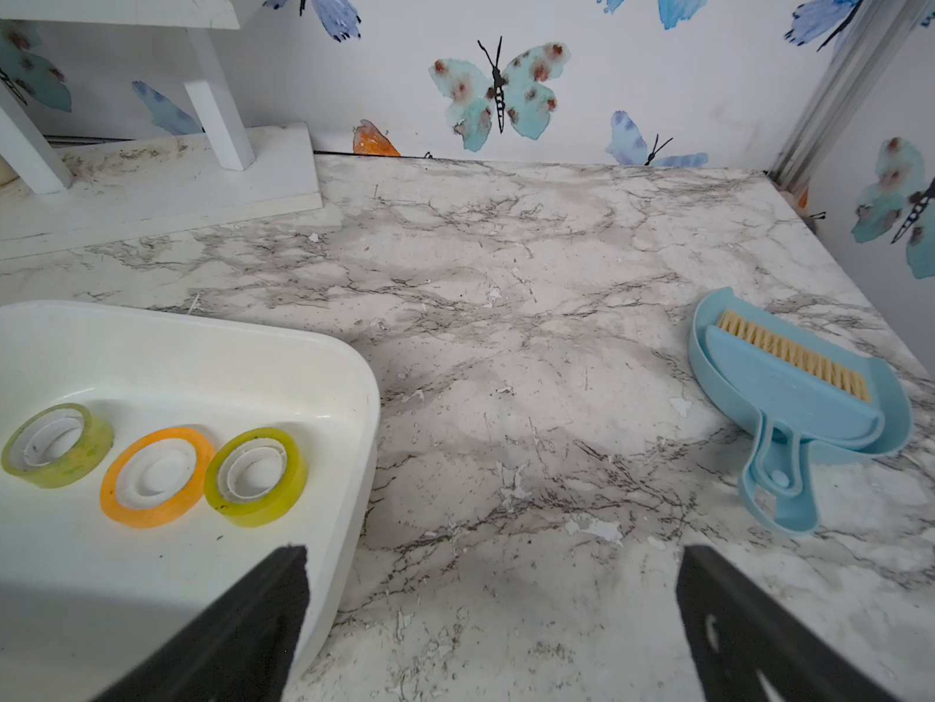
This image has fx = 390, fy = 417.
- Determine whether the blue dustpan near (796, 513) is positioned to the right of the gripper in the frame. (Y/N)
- Y
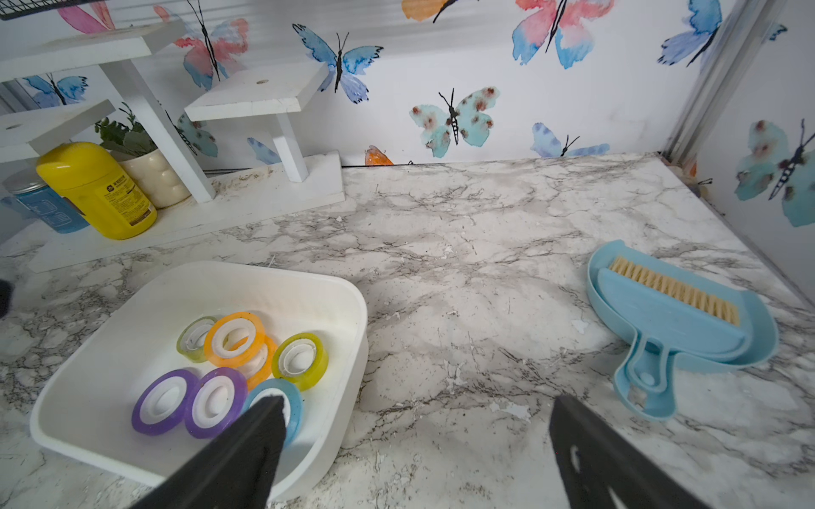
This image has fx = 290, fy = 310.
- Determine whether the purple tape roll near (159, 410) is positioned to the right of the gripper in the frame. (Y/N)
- N
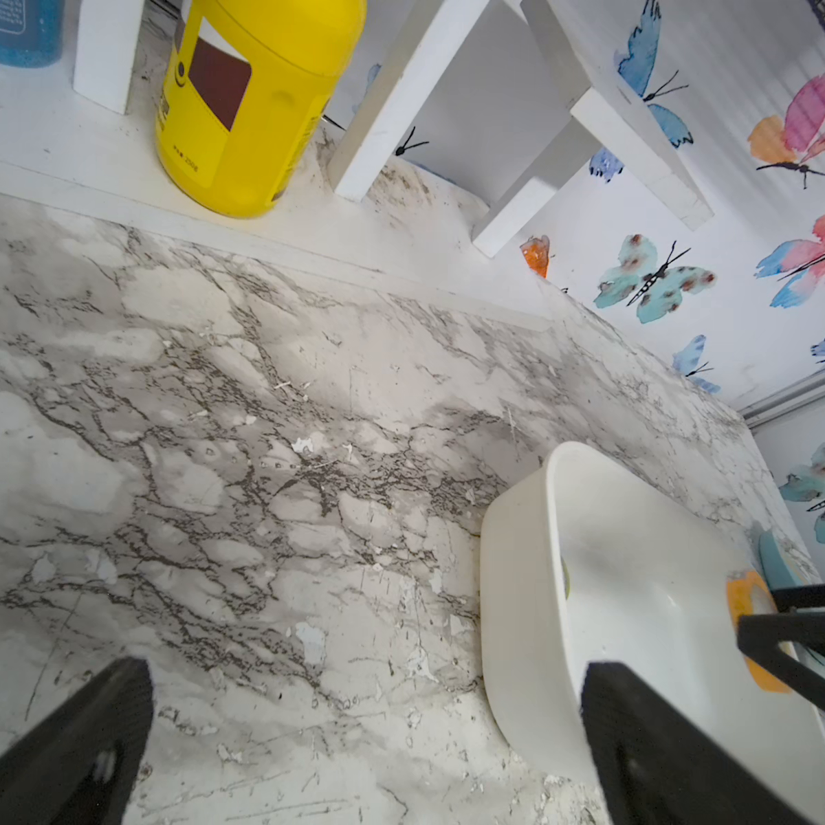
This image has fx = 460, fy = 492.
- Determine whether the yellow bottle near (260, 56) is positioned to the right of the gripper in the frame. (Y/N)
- N
